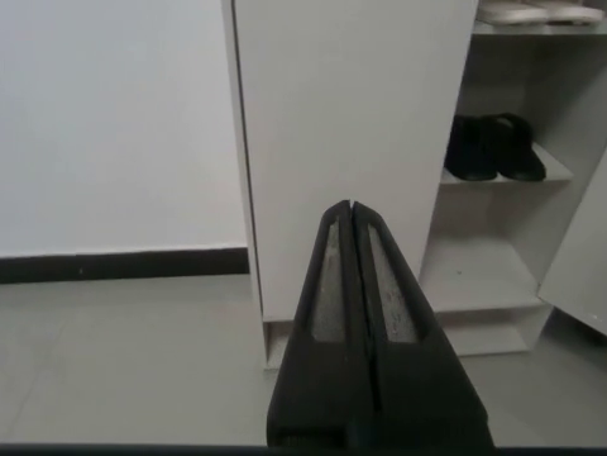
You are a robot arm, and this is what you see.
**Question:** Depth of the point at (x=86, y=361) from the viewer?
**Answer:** 692 mm

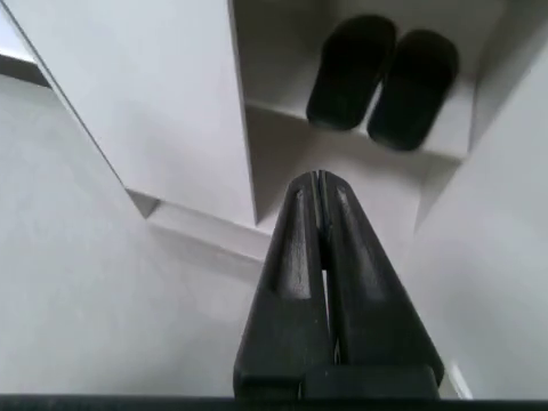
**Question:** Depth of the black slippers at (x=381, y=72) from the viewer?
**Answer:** 430 mm

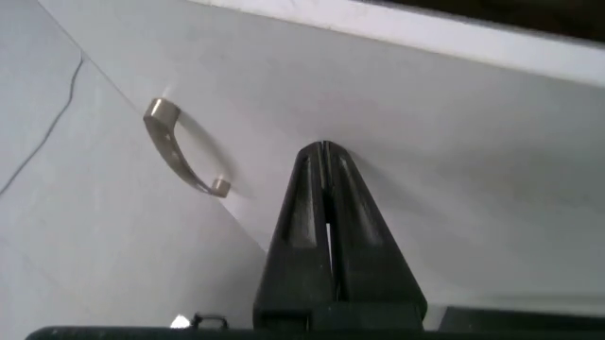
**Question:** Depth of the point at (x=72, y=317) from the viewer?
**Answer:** 792 mm

